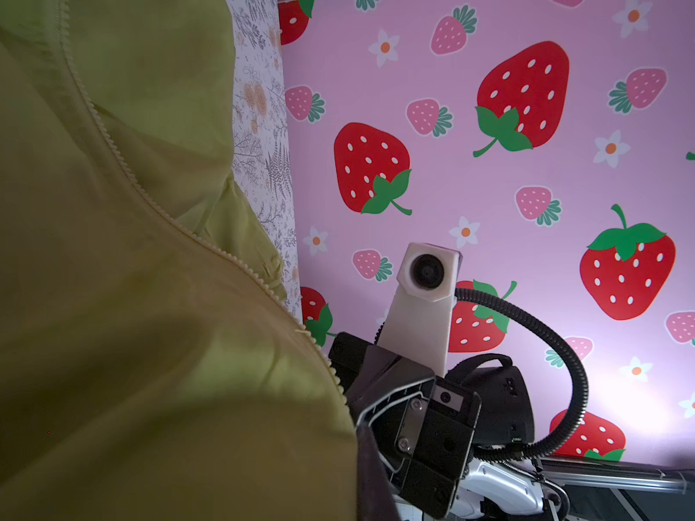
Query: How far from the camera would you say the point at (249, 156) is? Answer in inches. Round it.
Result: It's roughly 18 in from the lens.
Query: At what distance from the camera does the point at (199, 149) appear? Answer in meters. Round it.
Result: About 0.23 m from the camera.
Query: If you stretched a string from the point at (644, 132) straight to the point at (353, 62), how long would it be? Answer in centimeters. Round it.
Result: roughly 58 cm
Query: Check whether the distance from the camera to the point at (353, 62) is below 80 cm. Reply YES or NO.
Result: YES
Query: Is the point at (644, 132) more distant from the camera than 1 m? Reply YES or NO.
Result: NO
